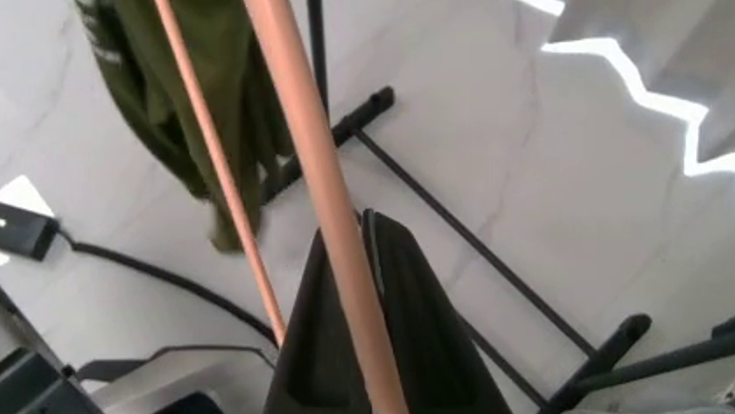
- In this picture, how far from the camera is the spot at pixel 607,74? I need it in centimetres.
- The spot at pixel 607,74 sits about 141.2 cm away.
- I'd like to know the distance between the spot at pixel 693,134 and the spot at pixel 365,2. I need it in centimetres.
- approx 82.9 cm
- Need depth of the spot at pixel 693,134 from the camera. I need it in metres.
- Roughly 1.344 m from the viewpoint.
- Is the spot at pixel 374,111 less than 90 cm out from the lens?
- no
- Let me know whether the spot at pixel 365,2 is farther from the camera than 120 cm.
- yes
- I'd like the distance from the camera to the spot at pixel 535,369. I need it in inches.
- Close to 44.1 in.
